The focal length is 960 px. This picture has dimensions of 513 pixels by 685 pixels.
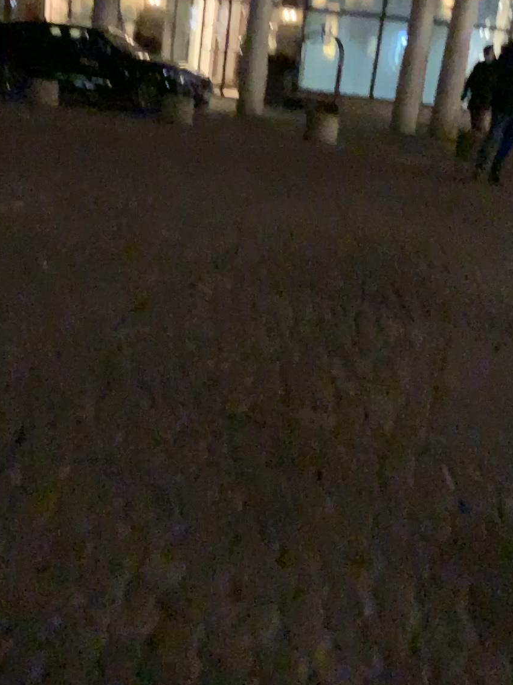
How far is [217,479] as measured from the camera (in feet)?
8.64

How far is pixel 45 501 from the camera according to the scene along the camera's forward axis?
2361 millimetres

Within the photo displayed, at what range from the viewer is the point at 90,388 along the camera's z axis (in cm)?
313

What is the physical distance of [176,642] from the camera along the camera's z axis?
1908 millimetres

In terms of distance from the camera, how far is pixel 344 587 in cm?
219

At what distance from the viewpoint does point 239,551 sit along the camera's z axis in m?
2.28

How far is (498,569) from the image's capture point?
93.0 inches

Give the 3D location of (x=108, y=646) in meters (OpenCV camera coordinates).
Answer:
(-0.28, 0.58, 1.86)

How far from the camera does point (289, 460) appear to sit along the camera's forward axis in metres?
2.82

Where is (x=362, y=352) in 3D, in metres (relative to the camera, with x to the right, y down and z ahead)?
(0.43, 0.04, 3.97)

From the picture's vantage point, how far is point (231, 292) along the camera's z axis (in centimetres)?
452

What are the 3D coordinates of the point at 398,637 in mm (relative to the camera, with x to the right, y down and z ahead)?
(295, 611, 2032)
